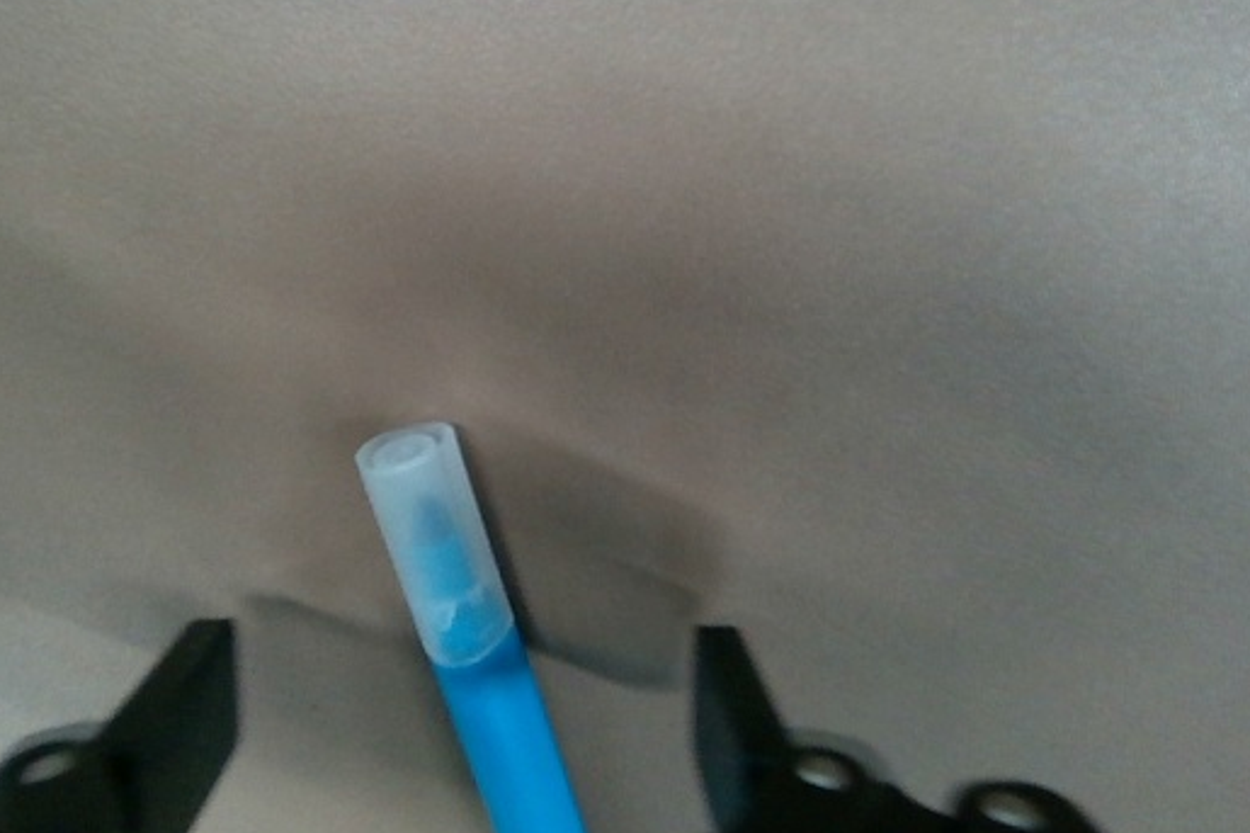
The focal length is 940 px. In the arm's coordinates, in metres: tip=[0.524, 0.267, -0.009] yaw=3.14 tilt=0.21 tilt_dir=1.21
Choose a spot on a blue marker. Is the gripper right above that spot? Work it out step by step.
Blue marker: at (506, 741)
Going straight down, the gripper lands at: (473, 661)
Offset right in the picture ~ 0.007 m
Offset up in the picture ~ -0.004 m
Picture right, in the arm's axes = (cos(yaw), sin(yaw)) = (cos(3.14), sin(3.14)) = (-1.000, 0.002)
Picture up, in the arm's axes = (-sin(yaw), cos(yaw)) = (-0.002, -1.000)
Move = offset right * picture right + offset up * picture up = 0.007 * (-1.000, 0.002) + (-0.004) * (-0.002, -1.000) = (-0.007, 0.004) m
New position = tip + move = (0.524, 0.267) + (-0.007, 0.004) = (0.517, 0.271) m
Length of the move = sqrt((-0.007)**2 + 0.004**2) = 0.008 m
Lined up (within 0.02 m)? 0.008 < 0.02, so yes
